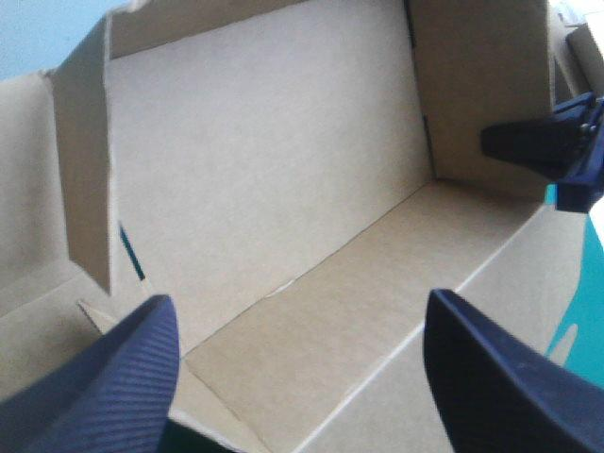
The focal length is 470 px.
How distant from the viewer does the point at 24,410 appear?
6.9cm

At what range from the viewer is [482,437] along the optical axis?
0.288ft

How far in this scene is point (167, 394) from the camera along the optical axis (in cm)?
10.9

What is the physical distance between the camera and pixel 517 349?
8.7 cm

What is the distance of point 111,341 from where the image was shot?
0.09 meters

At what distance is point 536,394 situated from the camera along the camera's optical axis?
0.237 ft

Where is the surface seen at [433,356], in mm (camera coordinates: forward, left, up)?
(112, -32, -37)

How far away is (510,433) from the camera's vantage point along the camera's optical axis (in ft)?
0.25

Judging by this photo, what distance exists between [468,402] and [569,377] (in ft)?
0.08

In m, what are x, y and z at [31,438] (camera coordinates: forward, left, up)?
(0.061, 0.035, -0.031)

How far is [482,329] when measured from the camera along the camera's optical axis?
0.309ft

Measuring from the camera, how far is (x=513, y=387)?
0.08 meters

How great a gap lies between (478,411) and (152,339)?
0.07 metres

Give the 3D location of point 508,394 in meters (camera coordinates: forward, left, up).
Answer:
(0.077, -0.034, -0.031)
